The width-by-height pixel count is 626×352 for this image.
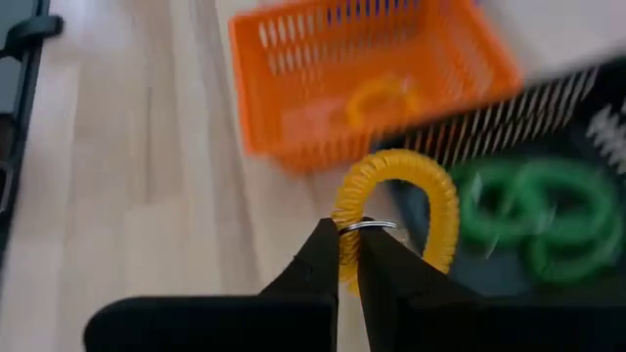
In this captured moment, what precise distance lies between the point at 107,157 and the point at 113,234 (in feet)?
0.209

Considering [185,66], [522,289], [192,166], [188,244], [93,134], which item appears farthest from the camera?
[185,66]

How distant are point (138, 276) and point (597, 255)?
26.4 cm

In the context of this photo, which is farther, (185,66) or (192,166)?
(185,66)

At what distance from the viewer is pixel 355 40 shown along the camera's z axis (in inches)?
9.52

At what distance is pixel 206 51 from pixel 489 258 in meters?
0.270

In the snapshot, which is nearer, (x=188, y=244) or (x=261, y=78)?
(x=188, y=244)

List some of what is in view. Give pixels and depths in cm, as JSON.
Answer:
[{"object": "orange spring keychain", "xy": [397, 211], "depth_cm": 19.6}]

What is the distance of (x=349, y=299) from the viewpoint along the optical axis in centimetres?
17.9

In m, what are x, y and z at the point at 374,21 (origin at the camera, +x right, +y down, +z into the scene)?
(0.044, -0.115, 0.232)

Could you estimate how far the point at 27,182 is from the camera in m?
0.236

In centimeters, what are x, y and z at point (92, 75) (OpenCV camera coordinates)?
(-20.1, -9.1, 28.2)

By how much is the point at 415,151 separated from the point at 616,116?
0.119m

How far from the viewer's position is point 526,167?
0.172 m

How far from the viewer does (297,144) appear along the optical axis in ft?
0.557

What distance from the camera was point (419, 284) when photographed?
2.43 inches

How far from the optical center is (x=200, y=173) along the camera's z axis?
225 mm

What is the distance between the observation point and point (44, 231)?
0.218m
